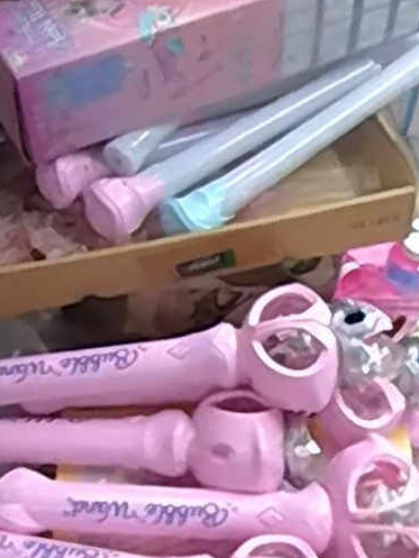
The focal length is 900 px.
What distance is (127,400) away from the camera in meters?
0.74

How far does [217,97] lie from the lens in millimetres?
781

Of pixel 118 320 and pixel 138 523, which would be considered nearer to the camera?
pixel 138 523

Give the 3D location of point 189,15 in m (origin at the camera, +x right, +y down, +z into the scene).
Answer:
(-0.016, -0.211, 0.706)

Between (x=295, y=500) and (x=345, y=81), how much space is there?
1.260ft

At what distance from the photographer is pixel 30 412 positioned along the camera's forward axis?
0.74 meters

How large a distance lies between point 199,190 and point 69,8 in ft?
0.61

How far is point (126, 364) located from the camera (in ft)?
2.36

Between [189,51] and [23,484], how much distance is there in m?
0.36

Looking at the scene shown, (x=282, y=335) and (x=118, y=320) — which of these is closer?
(x=282, y=335)

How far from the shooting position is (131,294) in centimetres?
78.1

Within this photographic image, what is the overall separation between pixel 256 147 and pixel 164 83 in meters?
0.12

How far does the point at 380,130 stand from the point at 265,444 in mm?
314

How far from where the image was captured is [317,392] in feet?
2.33

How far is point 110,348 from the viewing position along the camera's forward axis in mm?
732

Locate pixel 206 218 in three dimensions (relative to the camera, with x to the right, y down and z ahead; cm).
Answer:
(-0.3, -5.1, 75.8)

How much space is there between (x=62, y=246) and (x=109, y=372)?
114 mm

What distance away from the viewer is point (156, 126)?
78.2 centimetres

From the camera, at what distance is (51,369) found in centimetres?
72.2

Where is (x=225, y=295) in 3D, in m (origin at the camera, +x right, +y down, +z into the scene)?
(0.014, 0.015, 0.845)
